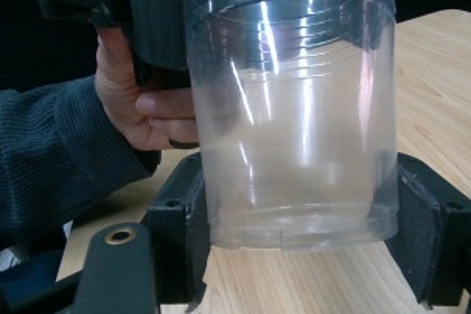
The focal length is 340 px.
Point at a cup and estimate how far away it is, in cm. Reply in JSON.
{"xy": [289, 34], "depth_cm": 7.3}
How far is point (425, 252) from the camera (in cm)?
7.7
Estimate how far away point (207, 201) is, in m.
0.086
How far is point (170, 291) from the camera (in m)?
0.078
